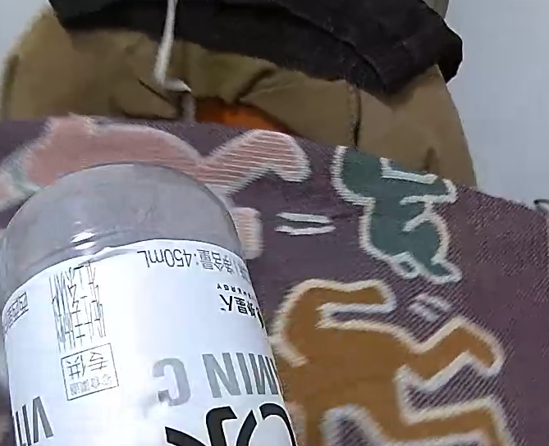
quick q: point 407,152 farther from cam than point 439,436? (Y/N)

Y.

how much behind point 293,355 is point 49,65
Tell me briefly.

Estimated 10.0 in.

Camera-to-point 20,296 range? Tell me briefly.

3.9 in.

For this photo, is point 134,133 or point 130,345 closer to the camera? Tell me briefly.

point 130,345

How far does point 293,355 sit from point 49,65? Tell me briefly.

~17.6 in

